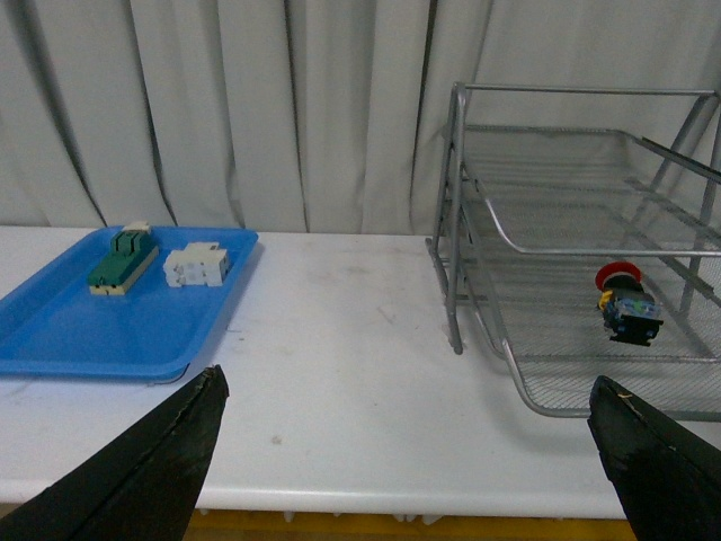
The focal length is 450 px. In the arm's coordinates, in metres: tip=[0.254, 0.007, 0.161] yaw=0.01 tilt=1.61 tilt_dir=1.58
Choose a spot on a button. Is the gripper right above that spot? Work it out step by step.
Button: pixel (628, 302)
Spot straight below the gripper: below the image
Error right in the image ≈ 0.215 m
Error up in the image ≈ 0.234 m
Image right, in the arm's axes = (cos(yaw), sin(yaw)) = (cos(0.01), sin(0.01)) = (1.000, 0.010)
Image up, in the arm's axes = (-sin(yaw), cos(yaw)) = (-0.010, 1.000)
Move = error right × image right + error up × image up = 0.215 × (1.000, 0.010) + 0.234 × (-0.010, 1.000) = (0.213, 0.236) m
Goal = tip + move = (0.254, 0.007) + (0.213, 0.236) = (0.467, 0.243) m
Distance to move = √(0.213² + 0.236²) = 0.318 m
Lined up (within 0.02 m)? 0.318 ≥ 0.02, so no
